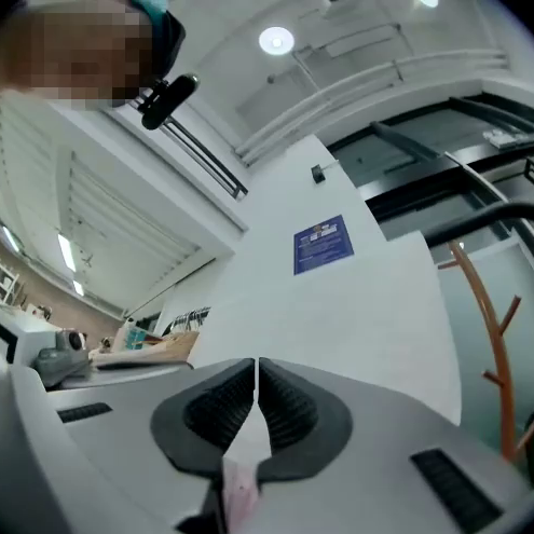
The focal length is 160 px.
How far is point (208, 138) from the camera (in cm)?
222.9
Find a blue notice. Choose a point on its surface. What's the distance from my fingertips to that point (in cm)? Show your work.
Where the fingertips would meet: pixel (247, 354), depth ≈ 10.7 cm
Blue notice: pixel (325, 242), depth ≈ 77.6 cm
Ahead = object depth − fingertip depth = 77.6 − 10.7 = 66.9 cm
Right of the fingertips ≈ 34.7 cm
Down from the fingertips ≈ -23.2 cm
Straight-line distance = √(ahead² + right² + down²) = √(66.9² + 34.7² + (-23.2)²) = 78.9 cm
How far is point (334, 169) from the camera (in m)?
1.077
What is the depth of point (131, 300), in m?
3.775
